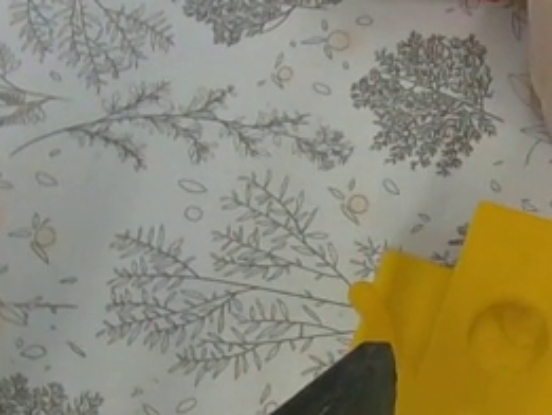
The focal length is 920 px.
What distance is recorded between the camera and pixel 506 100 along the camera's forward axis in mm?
359

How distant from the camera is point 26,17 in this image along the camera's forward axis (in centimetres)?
41.6

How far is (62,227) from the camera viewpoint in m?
0.38

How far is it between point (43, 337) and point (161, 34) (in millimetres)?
129

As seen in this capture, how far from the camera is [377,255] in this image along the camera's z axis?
34.7 centimetres

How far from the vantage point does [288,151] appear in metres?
0.37

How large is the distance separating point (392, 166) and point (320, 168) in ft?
0.09

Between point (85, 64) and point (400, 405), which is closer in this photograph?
point (400, 405)

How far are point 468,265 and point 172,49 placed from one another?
0.636ft

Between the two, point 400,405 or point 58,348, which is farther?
point 58,348

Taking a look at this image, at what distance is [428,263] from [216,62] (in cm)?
12.6

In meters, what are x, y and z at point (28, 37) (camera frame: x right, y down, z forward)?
(-0.095, -0.068, 0.412)

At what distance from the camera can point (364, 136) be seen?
36.6 centimetres

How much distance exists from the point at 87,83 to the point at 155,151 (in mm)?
42

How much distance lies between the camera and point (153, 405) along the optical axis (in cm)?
34.4

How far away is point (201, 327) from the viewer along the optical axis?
35.1cm

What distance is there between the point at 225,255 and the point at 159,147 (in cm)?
5.3

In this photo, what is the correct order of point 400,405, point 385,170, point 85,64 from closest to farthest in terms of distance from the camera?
point 400,405 → point 385,170 → point 85,64

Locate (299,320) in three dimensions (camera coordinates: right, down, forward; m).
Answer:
(0.010, 0.042, 0.344)

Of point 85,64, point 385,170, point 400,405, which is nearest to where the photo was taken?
point 400,405

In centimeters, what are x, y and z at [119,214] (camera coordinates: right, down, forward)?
(-5.6, 0.3, 37.4)

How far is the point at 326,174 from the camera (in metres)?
0.36
